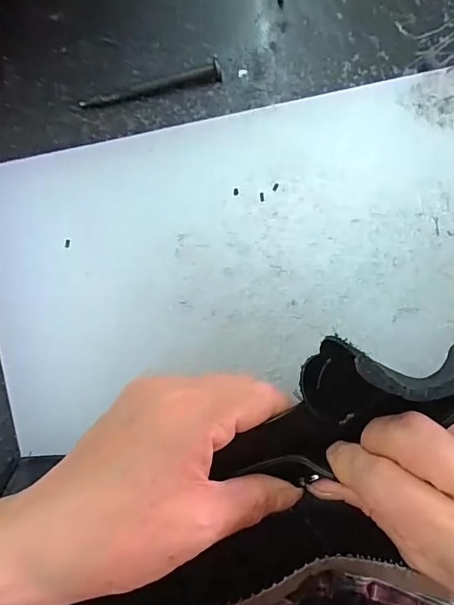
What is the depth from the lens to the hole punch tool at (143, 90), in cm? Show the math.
Opposite edges: (83, 108), (220, 65)
Physical size across the view ≈ 8.1 cm
Size in the image = √((220 − 83)² + (108 − 65)²) = 144 px
Focal length ≈ 440 px
Distance from the camera = focal length × physical size / size in the image = 440 × 8.1 / 144 = 24.8 cm
